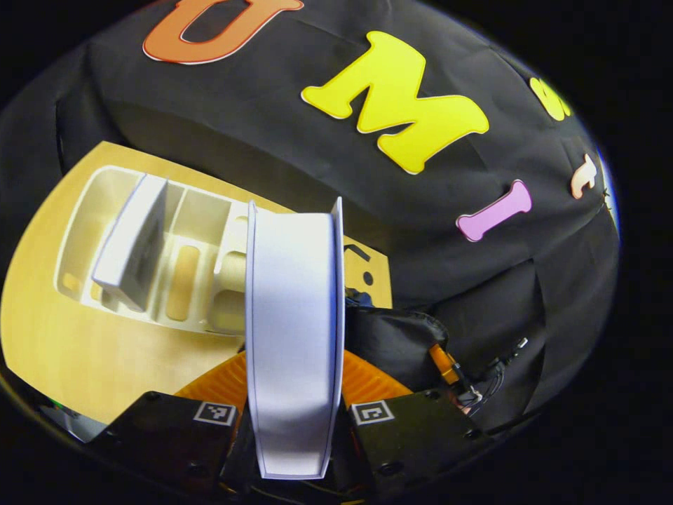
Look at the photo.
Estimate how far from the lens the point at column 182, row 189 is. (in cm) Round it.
roughly 27 centimetres
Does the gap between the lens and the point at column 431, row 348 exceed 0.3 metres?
yes
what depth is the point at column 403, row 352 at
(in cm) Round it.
roughly 41 centimetres
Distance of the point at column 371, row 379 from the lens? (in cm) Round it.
roughly 10 centimetres
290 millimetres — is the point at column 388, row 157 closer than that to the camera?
no
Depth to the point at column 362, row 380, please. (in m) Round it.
roughly 0.10 metres
